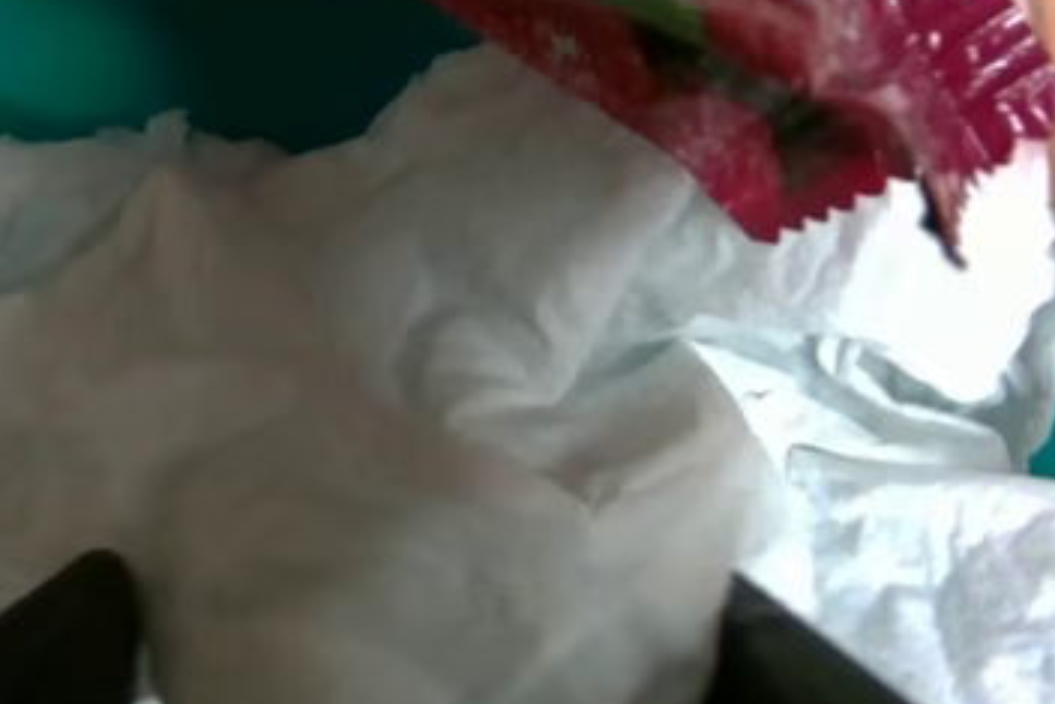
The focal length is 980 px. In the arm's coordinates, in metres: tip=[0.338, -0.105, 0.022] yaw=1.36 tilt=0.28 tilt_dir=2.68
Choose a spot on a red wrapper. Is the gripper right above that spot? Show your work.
Red wrapper: at (822, 61)
Where the gripper would land: (402, 605)
Gap right in the picture ~ 0.027 m
Gap up in the picture ~ 0.052 m
Picture right, in the arm's axes = (cos(yaw), sin(yaw)) = (cos(1.36), sin(1.36)) = (0.209, 0.978)
Picture up, in the arm's axes = (-sin(yaw), cos(yaw)) = (-0.978, 0.209)
Move = gap right * picture right + gap up * picture up = 0.027 * (0.209, 0.978) + 0.052 * (-0.978, 0.209) = (-0.045, 0.037) m
New position = tip + move = (0.338, -0.105) + (-0.045, 0.037) = (0.293, -0.068) m
Length of the move = sqrt((-0.045)**2 + 0.037**2) = 0.058 m
Lined up (within 0.02 m)? 0.058 >= 0.02, so no
